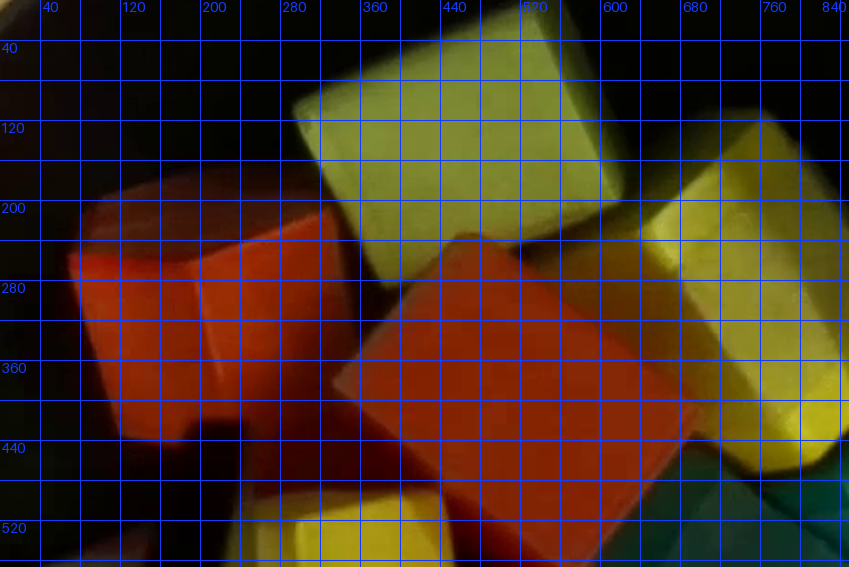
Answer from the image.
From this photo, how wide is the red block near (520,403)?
The red block near (520,403): about 3.8 centimetres.
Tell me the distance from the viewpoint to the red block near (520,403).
Depth: 16.8 centimetres.
